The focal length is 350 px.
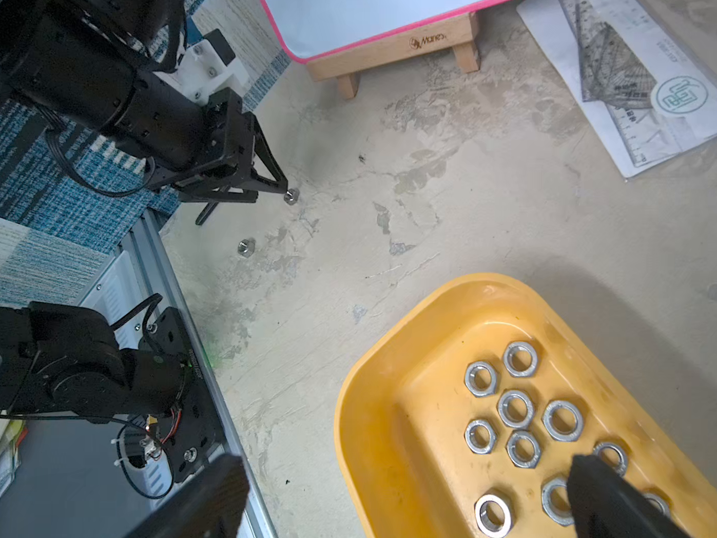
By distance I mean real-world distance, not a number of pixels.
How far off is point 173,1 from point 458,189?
240 millimetres

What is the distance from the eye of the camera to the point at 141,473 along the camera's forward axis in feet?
1.423

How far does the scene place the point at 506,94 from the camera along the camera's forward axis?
32.3 centimetres

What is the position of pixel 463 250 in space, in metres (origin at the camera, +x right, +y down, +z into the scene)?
(0.094, -0.015, 0.299)

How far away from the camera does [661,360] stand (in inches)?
7.74

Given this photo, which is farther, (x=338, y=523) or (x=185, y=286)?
(x=185, y=286)

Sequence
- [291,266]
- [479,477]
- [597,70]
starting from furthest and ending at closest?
[291,266]
[597,70]
[479,477]

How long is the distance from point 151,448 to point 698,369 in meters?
0.527

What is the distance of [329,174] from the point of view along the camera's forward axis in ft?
1.397

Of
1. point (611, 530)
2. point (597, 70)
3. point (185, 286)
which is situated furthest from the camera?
point (185, 286)

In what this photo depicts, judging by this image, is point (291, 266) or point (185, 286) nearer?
point (291, 266)

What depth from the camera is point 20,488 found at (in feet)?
1.843

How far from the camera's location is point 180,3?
242mm

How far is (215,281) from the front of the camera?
1.578 ft

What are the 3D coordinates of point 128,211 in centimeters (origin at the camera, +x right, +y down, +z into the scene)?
(-37.4, -8.7, 63.5)

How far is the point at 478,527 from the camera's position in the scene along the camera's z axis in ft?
0.713

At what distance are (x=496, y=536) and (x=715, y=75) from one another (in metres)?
0.346

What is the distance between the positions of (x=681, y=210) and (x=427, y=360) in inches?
8.26

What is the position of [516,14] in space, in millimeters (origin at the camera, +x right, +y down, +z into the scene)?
(164, -245, 345)

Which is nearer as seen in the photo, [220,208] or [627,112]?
[627,112]

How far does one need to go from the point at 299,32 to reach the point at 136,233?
0.422m

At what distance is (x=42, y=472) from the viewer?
54.6 cm

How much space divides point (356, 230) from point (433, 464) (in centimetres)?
22.2
